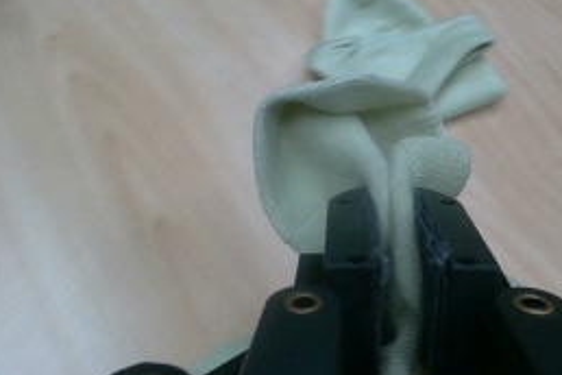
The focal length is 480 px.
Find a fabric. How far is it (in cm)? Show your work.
Location: (386, 40)
Endpoints: (324, 21), (504, 81)
Span in the image = √((504 - 324)² + (81 - 21)²) = 190 px
Real span ≈ 9.7 cm
Depth = focal length · real span / span in the image = 480 · 9.7 / 190 = 24.5 cm
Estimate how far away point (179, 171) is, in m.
0.203
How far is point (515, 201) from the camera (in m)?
0.222
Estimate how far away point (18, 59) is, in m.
0.217
